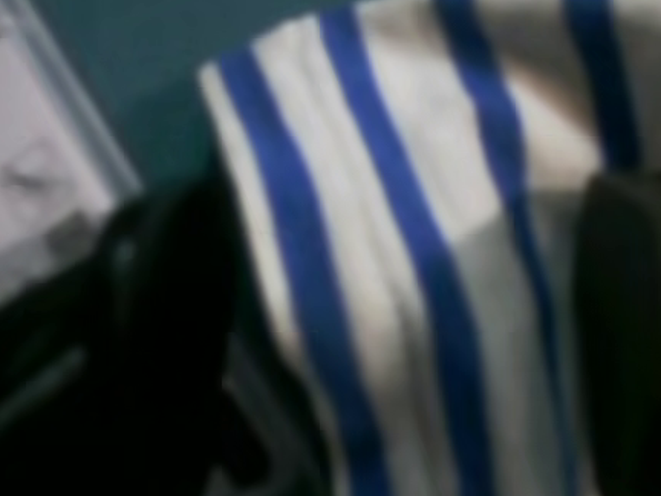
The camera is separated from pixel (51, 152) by 13 centimetres.
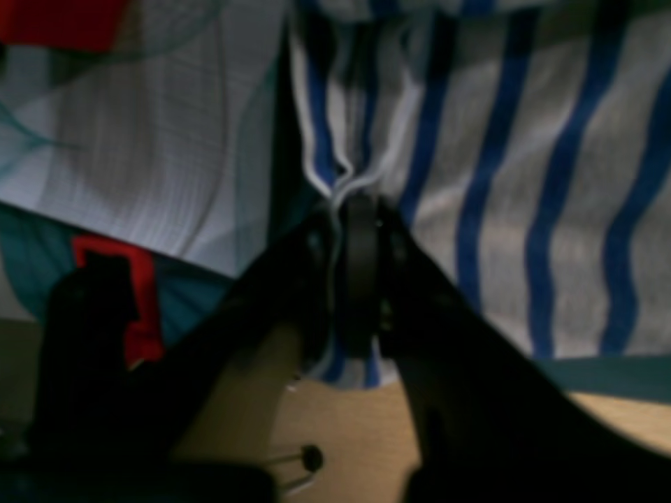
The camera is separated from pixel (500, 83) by 10 centimetres.
